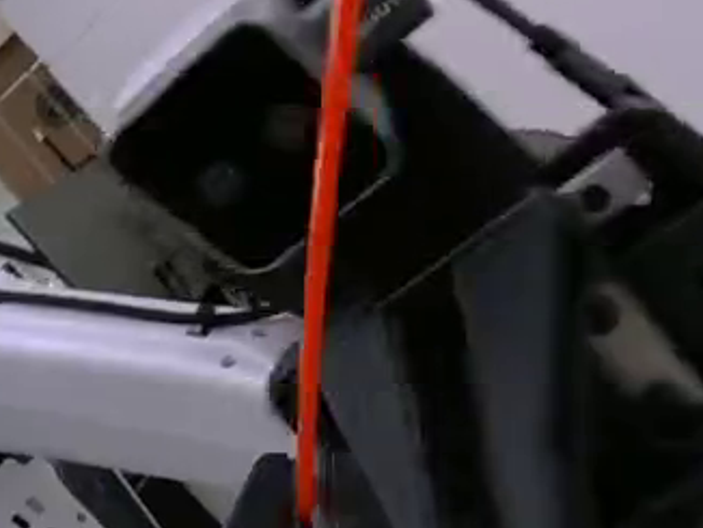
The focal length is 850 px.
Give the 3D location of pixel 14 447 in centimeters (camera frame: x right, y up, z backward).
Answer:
(-12.5, -6.8, -31.4)

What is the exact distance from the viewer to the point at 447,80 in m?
0.17

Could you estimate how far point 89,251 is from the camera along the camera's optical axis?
161.3 centimetres

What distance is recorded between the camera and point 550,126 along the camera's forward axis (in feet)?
2.40

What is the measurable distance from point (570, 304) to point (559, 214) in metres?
0.02

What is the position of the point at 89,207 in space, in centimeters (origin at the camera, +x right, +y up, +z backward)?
(-53.7, 11.5, -170.5)

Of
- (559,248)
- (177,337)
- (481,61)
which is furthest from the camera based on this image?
(481,61)

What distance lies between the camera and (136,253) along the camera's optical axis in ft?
5.62

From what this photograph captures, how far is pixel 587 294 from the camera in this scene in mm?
145

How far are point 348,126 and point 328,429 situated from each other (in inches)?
2.48

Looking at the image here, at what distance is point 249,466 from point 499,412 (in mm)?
185

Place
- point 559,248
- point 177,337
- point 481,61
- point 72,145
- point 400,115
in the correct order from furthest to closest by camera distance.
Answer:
point 72,145 > point 481,61 > point 177,337 > point 400,115 > point 559,248

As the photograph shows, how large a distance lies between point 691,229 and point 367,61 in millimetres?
66

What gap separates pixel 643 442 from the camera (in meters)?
0.15

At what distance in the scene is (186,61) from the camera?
14.4 centimetres

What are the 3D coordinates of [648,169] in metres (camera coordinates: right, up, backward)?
(0.055, 0.018, -0.159)

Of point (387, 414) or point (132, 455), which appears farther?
point (132, 455)

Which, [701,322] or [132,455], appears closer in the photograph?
[701,322]

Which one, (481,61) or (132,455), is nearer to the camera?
(132,455)

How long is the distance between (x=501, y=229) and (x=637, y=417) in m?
0.04

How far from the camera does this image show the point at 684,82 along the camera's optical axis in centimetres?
70.5

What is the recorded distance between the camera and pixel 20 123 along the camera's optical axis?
2.65 m

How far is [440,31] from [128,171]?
0.61 m
